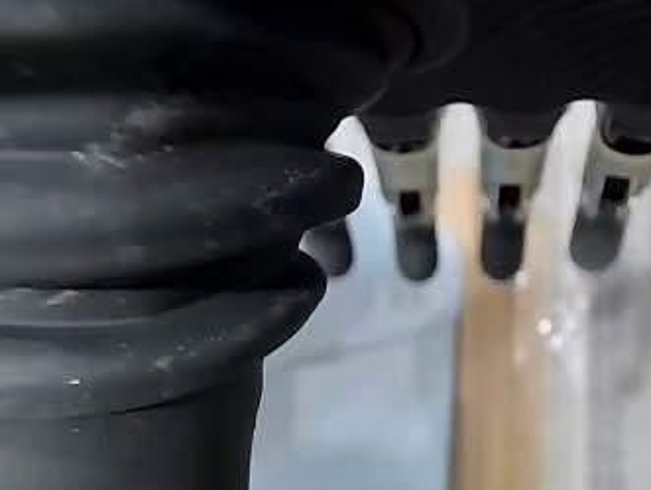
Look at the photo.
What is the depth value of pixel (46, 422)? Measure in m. 0.06
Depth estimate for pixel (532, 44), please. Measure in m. 0.08
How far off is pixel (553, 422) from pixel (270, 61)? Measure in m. 0.58
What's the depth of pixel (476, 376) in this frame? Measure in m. 0.52
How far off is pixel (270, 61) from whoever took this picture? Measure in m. 0.06
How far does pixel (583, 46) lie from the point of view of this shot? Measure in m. 0.08
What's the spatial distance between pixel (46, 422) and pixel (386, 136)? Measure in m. 0.09
